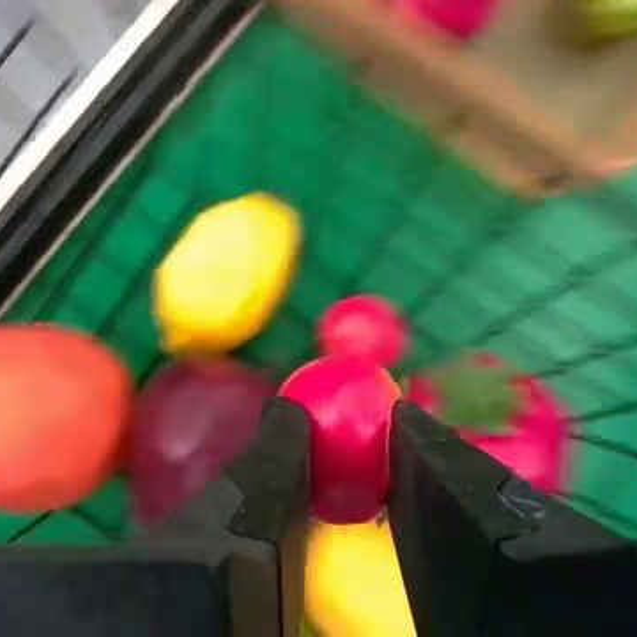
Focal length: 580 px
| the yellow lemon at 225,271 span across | 2 inches. |
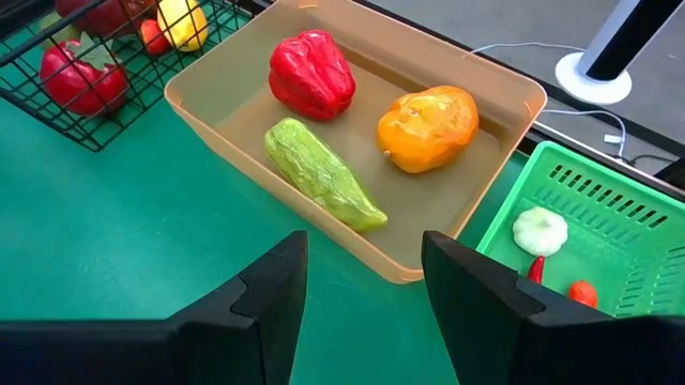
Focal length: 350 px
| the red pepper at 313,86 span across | 3 inches. |
